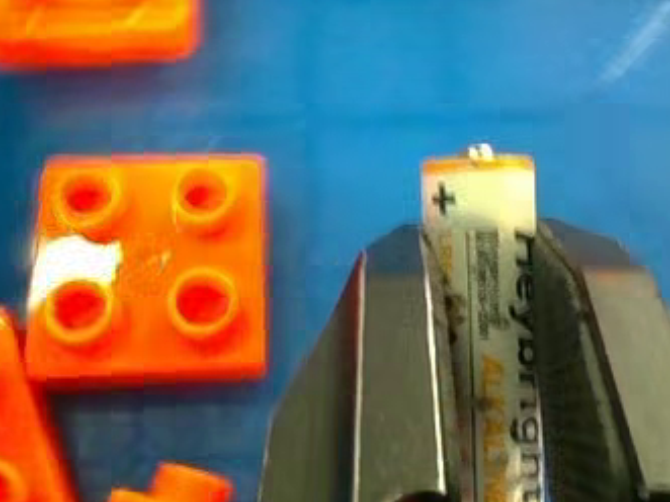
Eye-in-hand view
Can you tell me which is farther away, the batteries at column 480, row 320 or the point at column 100, row 51?
the point at column 100, row 51
Tell me how far into the scene the point at column 347, row 318 sits, measured from the camera. I need it in centimeters.
7.9 cm
Give the depth of the point at column 183, row 92 relative to the camera. I need it in centimeters.
13.1 cm
What's the camera's distance to the point at column 519, row 17, in centimeters?
14.4 cm
the depth at the point at column 397, row 472, in centimeters?
6.2 cm
From the camera's point of view, is the point at column 322, row 221 or the point at column 543, row 480 farther away?
the point at column 322, row 221
What is the true 3D distance from the point at column 183, row 92 to the batteries at column 480, row 320, in centimeters?
6.6 cm
